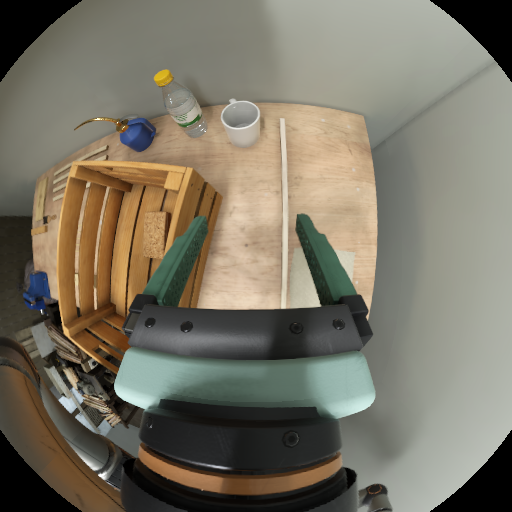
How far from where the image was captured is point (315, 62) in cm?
21.8

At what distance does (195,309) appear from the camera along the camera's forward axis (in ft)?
0.210

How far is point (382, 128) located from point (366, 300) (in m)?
0.549

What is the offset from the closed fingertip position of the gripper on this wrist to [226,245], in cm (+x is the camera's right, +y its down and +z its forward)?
(-6.4, 0.6, 25.9)

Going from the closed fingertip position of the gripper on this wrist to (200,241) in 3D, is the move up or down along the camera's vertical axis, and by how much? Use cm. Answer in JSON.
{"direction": "down", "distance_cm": 1.9}

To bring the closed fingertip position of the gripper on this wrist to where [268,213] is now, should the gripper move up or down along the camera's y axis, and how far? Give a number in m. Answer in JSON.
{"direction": "up", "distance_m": 0.066}

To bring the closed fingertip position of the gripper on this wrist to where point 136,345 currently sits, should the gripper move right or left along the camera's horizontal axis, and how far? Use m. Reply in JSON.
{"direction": "left", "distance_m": 0.037}

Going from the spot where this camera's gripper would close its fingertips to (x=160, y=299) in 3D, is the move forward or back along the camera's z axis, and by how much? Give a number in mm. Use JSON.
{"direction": "back", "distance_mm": 84}

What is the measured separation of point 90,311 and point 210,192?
459mm

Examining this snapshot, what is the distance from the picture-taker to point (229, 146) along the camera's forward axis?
39.8 cm

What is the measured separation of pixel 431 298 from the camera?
1.068 ft

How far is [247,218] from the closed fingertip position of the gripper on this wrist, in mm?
257

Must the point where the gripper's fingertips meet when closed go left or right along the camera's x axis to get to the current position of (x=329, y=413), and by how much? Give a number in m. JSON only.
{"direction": "right", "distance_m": 0.023}

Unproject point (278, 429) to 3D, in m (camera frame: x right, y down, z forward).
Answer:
(0.004, 0.033, 0.025)

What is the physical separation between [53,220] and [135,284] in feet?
1.879

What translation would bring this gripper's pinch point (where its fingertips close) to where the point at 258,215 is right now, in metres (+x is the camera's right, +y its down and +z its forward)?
(0.010, -0.061, 0.249)

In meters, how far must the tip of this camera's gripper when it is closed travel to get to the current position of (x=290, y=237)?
0.265

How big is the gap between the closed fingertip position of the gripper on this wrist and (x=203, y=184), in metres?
0.159

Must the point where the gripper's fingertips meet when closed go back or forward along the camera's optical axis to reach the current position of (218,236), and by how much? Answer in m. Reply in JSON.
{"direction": "forward", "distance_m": 0.257}

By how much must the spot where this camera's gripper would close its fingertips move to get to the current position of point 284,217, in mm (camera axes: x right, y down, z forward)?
(66, -54, 232)
